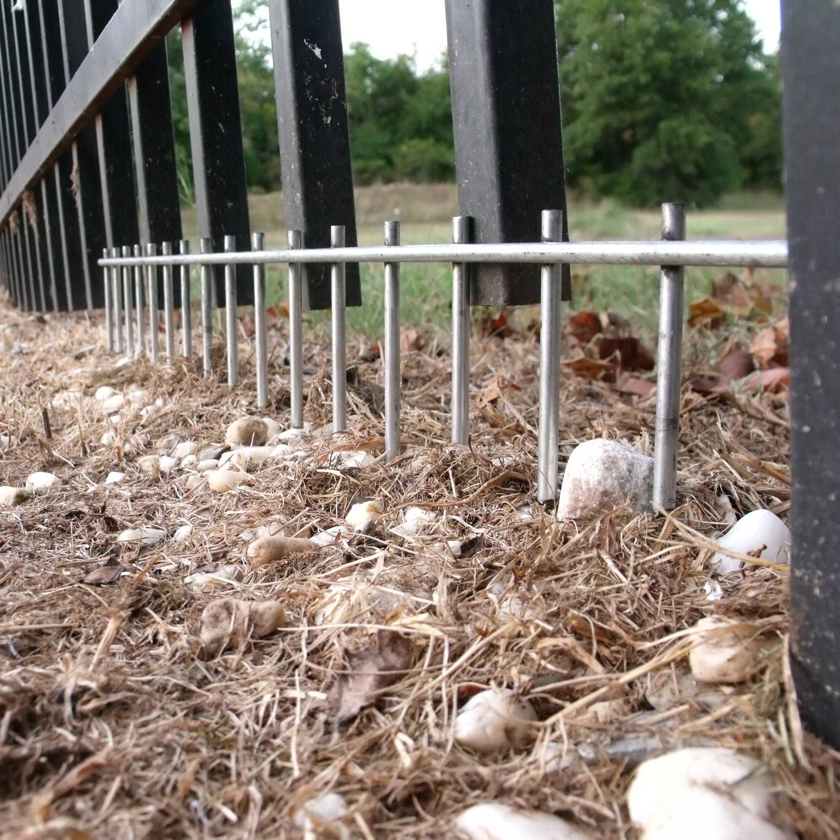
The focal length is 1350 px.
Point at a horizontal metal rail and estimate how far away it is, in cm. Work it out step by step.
Position in the image: (502, 254)
Opposite edges: (104, 259), (784, 249)
Size in pixels = sqrt((784 - 104)**2 + (259 - 249)**2) = 680 px
Actual size ~ 23.2 cm
Depth = focal length * actual size / size in pixels = 1350 * 23.2 / 680 = 46.1 cm
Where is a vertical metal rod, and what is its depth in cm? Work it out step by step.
Position in the image: (668, 370)
Opposite edges: (666, 509), (673, 204)
Size in pixels = sqrt((673 - 666)**2 + (509 - 204)**2) = 305 px
Actual size ~ 10.1 cm
Depth = focal length * actual size / size in pixels = 1350 * 10.1 / 305 = 44.7 cm
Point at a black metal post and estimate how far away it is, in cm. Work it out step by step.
Position in the image: (154, 153)
Opposite edges: (152, 50), (174, 305)
Size in pixels = sqrt((174 - 152)**2 + (305 - 50)**2) = 256 px
Actual size ~ 17.8 cm
Depth = focal length * actual size / size in pixels = 1350 * 17.8 / 256 = 93.9 cm
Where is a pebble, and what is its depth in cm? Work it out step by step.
Position in the image: (605, 480)
Opposite edges: (560, 492), (652, 468)
Size in pixels = sqrt((652 - 560)**2 + (492 - 468)**2) = 95 px
Actual size ~ 3.3 cm
Depth = focal length * actual size / size in pixels = 1350 * 3.3 / 95 = 46.9 cm
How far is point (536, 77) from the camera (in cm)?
50.7
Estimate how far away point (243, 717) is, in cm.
37.7
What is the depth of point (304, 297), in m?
0.66
